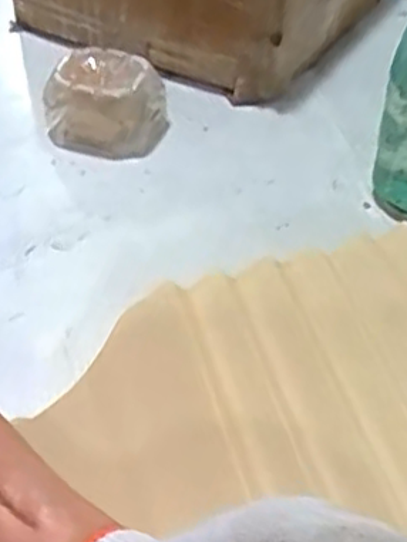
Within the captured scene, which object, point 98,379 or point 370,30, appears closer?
point 98,379

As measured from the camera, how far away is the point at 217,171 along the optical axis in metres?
0.70

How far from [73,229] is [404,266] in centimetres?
29.2

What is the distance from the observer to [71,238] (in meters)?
0.64

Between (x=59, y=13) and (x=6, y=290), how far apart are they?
35.9 cm

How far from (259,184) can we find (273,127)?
0.277ft

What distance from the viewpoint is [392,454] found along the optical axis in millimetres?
368

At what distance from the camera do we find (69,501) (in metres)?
0.34

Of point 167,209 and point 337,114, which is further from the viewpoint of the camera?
point 337,114

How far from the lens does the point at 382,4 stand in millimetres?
894

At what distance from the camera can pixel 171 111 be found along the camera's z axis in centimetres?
76.5

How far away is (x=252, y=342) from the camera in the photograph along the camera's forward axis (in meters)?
0.41

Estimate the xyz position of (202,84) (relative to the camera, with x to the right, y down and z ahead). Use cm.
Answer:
(-0.2, -17.1, 77.9)

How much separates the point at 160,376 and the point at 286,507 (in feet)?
0.47

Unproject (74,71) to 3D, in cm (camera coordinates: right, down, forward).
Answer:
(-11.3, -17.2, 72.0)

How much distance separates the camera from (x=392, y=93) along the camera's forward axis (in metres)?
0.60

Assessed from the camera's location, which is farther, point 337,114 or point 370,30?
point 370,30

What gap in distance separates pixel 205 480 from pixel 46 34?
62.3cm

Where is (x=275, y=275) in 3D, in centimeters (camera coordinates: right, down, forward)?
(3.8, 0.3, 44.4)

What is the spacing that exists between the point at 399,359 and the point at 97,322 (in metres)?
0.24

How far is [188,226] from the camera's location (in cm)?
64.5

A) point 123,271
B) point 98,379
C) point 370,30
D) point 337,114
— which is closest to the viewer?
point 98,379

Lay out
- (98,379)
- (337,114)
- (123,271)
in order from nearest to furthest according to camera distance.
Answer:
(98,379) → (123,271) → (337,114)
